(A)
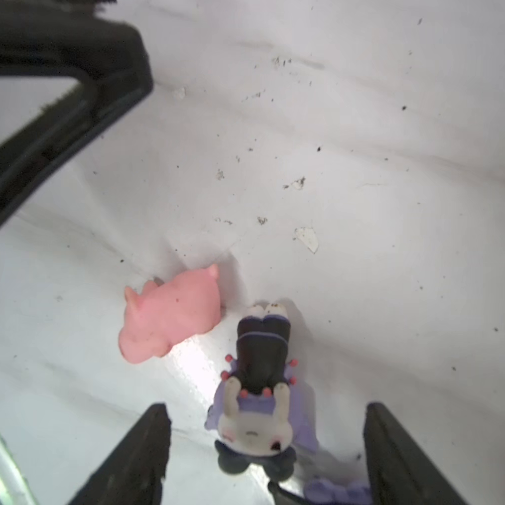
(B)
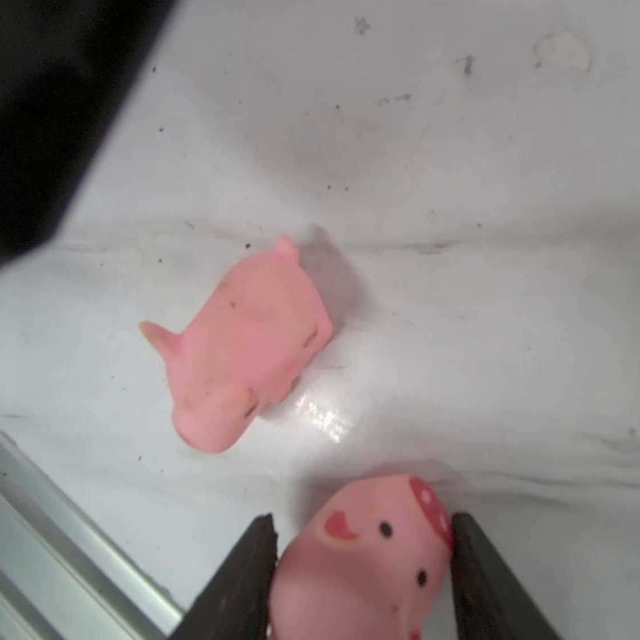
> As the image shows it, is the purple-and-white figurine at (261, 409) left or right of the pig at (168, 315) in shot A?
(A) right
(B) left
(A)
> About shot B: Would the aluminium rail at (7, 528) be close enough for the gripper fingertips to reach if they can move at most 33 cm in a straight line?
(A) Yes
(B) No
(A)
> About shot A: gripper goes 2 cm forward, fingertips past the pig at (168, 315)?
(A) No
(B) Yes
(A)
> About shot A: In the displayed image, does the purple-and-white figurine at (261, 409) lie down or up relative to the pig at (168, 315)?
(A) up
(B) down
(B)
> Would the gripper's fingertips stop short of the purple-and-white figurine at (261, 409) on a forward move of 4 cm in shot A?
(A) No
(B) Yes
(A)
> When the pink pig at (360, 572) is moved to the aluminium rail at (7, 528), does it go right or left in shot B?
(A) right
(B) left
(B)
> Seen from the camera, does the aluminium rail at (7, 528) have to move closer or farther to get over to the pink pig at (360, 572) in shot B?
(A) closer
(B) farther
(A)
